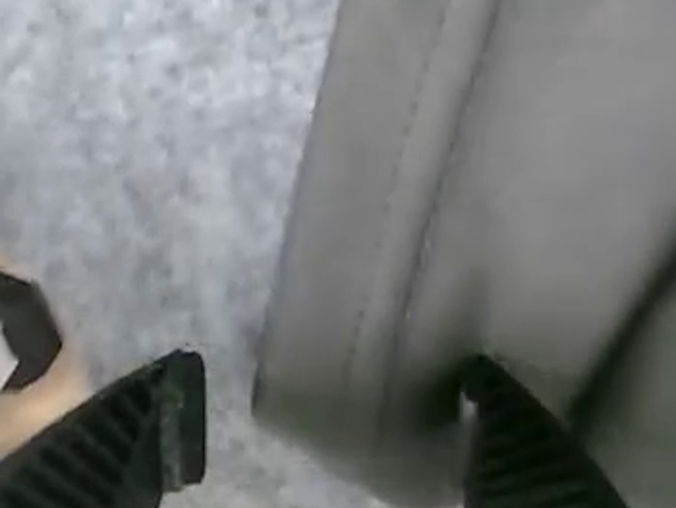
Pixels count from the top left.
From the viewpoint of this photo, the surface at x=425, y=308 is 12.3 centimeters away.
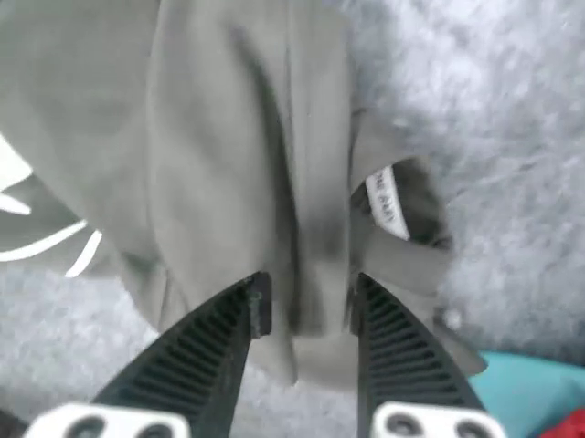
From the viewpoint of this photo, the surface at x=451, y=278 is 17.6 centimeters away.
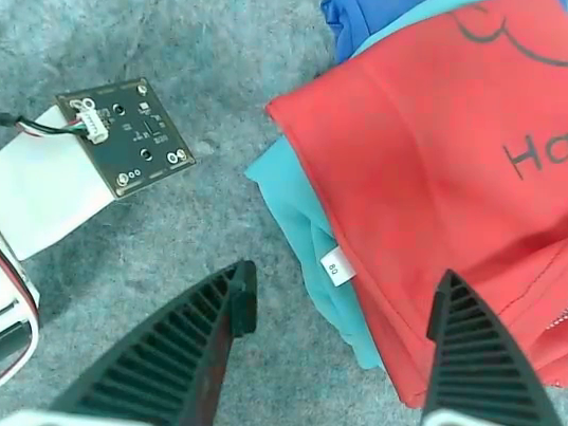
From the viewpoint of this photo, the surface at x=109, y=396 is 8.3 centimeters away.
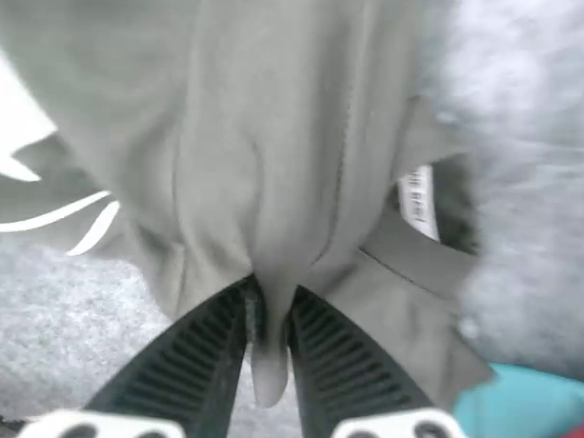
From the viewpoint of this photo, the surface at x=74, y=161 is 15.0 centimeters away.
